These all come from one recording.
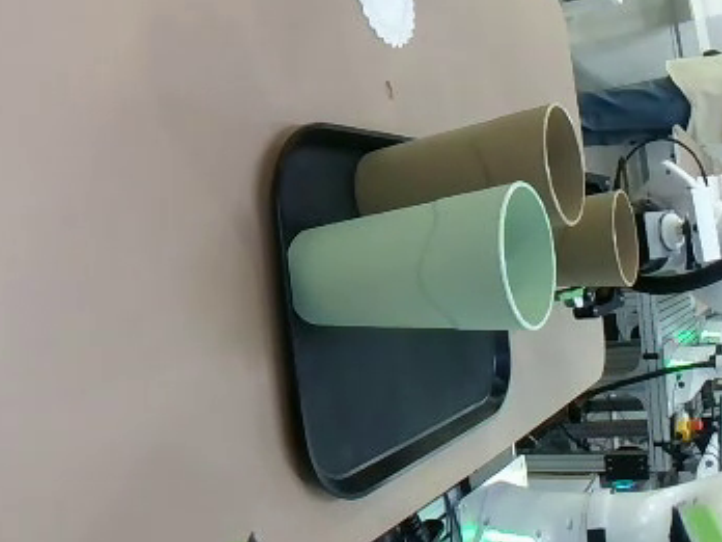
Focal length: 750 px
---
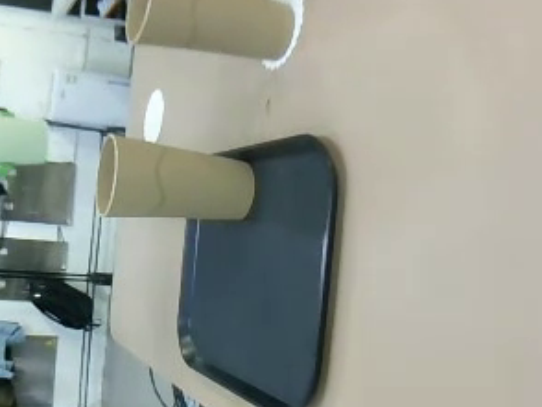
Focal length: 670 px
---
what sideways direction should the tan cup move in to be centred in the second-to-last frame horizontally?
left
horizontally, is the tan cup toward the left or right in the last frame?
left
